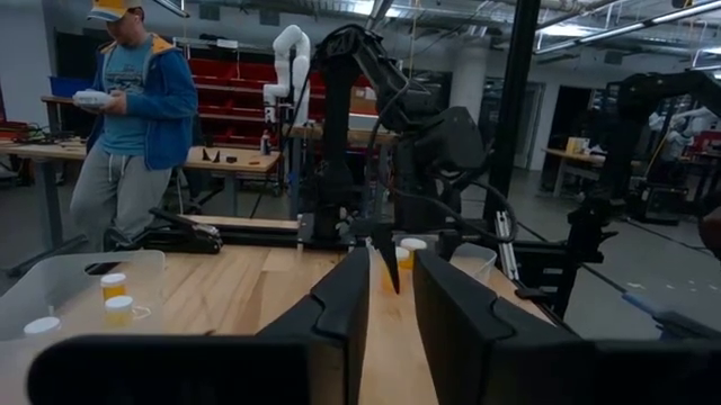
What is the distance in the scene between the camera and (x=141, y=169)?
5.055 ft

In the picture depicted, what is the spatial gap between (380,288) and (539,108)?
16.951 feet

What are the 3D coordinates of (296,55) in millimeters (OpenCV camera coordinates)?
(-413, -937, 2264)

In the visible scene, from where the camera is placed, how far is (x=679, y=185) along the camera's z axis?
422.8 cm

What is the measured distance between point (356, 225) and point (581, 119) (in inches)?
213.99

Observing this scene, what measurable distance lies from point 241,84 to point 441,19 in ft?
9.249

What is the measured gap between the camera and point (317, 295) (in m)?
0.074

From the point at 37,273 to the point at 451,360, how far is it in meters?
0.605

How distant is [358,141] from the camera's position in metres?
2.285

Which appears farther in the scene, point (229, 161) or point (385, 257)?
point (229, 161)

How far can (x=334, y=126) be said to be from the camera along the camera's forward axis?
70.2cm

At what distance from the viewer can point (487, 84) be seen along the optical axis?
4905 millimetres

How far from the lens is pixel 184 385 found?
35 millimetres

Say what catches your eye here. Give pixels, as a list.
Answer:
- person (128, 113)

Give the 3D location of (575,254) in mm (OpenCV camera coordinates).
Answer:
(490, 113, 837)

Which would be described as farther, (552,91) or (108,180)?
(552,91)

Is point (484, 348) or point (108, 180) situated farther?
point (108, 180)

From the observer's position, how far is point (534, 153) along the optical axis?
5.025 metres
